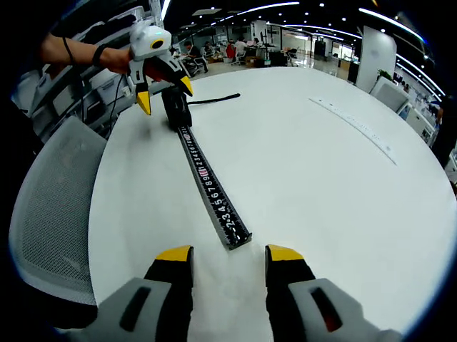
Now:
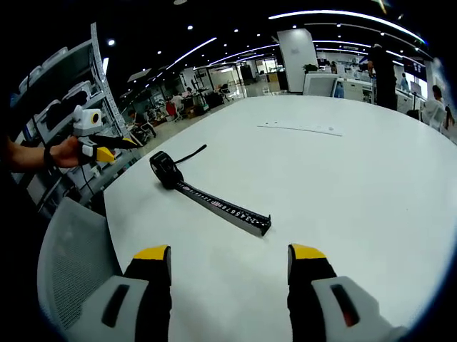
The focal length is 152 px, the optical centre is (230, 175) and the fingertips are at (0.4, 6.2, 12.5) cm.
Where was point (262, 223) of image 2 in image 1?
[237, 236]
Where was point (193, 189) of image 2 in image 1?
[193, 141]
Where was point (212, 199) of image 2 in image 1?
[203, 164]
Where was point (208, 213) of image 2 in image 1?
[191, 179]
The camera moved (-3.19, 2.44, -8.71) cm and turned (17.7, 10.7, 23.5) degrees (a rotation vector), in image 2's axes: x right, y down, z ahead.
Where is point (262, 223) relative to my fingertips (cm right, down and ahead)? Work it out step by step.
Same point in image 1: (237, 236)
Lens distortion: small
With the camera's turn undone = (237, 236) rotated by (-17.7, -10.7, -23.5) degrees = (247, 295)
Parallax in y = 295 - 223 = 72 px
Pixels from centre = 295 - 175 = 120 px
Depth = (focal length · move down - pixels from centre · move ahead) / parallax = (152 · 2.44 - 120 · (-8.71)) / 72 = (370.88 - (-1045.2)) / 72 = 1416.08 / 72 = 19.7 cm
Right of the camera ≈ 4.4 cm
Down from the camera ≈ 6.6 cm
Offset = (right, down, depth) - fingertips = (4.4, 6.6, 19.7) - (0.4, 6.2, 12.5) = (4.0, 0.4, 7.2) cm
Between the fingers? no
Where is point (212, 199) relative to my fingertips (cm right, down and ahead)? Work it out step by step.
Same point in image 1: (203, 164)
Lens distortion: small
With the camera's turn undone = (203, 164) rotated by (-17.7, -10.7, -23.5) degrees = (179, 230)
Parallax in x = 179 - 212 = -33 px
Pixels from centre = 179 - 230 = -51 px
Depth = (focal length · move right - pixels from centre · move ahead) / parallax = (152 · (-3.19) - (-51) · (-8.71)) / (-33) = (-484.88 - 444.21) / (-33) = -929.09 / (-33) = 28.2 cm
Right of the camera ≈ -3.4 cm
Down from the camera ≈ 4.6 cm
Offset = (right, down, depth) - fingertips = (-3.4, 4.6, 28.2) - (0.4, 6.2, 12.5) = (-3.8, -1.6, 15.7) cm
Between the fingers? no
